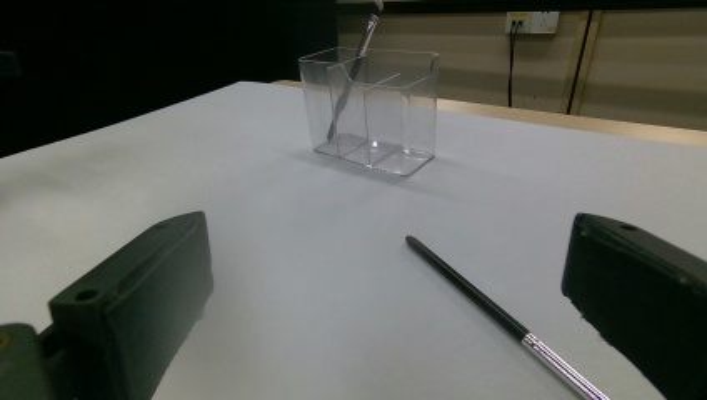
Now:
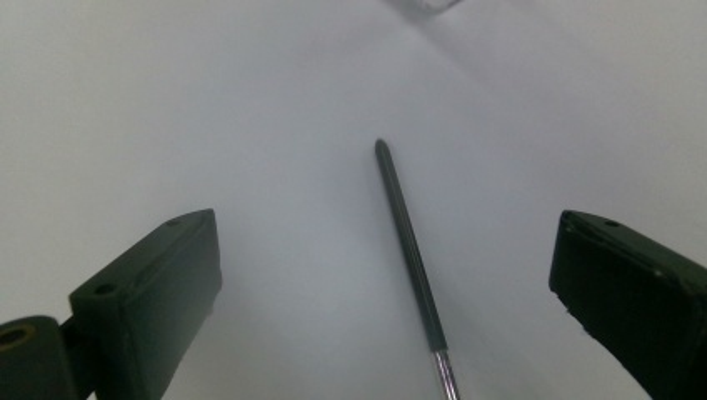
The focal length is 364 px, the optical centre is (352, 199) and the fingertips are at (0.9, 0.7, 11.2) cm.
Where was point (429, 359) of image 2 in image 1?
[518, 346]
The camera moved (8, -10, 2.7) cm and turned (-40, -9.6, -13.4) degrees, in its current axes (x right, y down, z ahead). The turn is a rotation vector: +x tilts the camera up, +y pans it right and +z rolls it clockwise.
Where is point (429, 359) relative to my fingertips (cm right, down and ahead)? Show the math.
In image 1: (518, 346)
Lens distortion: small
Without the rotation = (518, 346) rotated by (40, 9.6, 13.4) degrees = (576, 128)
Shift in y = 128 − 359 = -231 px
Pixels from centre = 128 − 199 = -71 px
Depth = (focal length × move down − pixels from centre × move ahead) / shift = (364 × (-10) − (-71) × 2.7) / (-231) = (-3640 − (-191.7)) / (-231) = -3448.3 / (-231) = 14.9 cm
Right of the camera = (x − centre x) × depth / focal length = (429 − 352) × 14.9 / 364 = 3.2 cm
Down from the camera = (y − centre y) × depth / focal length = (359 − 199) × 14.9 / 364 = 6.5 cm
From the fingertips = (right, down, depth) − fingertips = (3.2, 6.5, 14.9) − (0.9, 0.7, 11.2) = (2.3, 5.8, 3.7) cm
If I closed now, would that point be between the fingertips? no
